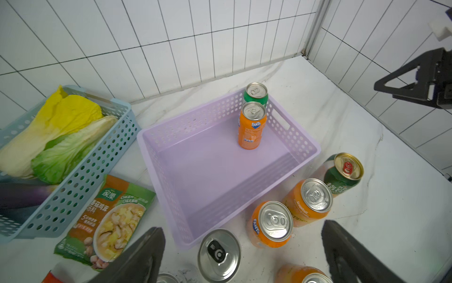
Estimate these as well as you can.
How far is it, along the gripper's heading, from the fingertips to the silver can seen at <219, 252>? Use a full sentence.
Moving straight along its axis, the tool tip reaches the level of the silver can seen at <219, 252> after 5.3 centimeters.
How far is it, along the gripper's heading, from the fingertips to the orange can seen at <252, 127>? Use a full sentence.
Moving straight along its axis, the tool tip reaches the level of the orange can seen at <252, 127> after 26.7 centimeters.
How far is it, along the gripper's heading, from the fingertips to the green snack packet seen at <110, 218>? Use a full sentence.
Moving straight along its axis, the tool tip reaches the level of the green snack packet seen at <110, 218> after 16.0 centimeters.
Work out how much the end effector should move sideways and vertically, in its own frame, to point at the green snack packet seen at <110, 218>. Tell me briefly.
Go 25.2 centimeters to the left and 18.6 centimeters down.
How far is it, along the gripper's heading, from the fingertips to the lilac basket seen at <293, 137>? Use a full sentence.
Moving straight along its axis, the tool tip reaches the level of the lilac basket seen at <293, 137> after 29.9 centimeters.
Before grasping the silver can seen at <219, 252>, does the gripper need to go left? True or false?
true
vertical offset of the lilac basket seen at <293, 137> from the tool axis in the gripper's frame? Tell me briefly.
The gripper should go 8.2 centimeters down.
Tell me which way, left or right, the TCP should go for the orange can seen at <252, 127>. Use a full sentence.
Horizontally, the orange can seen at <252, 127> is offset from the gripper to the right.
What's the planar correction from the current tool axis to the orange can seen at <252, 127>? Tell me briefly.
It's 4.1 centimeters to the right and 4.4 centimeters down.
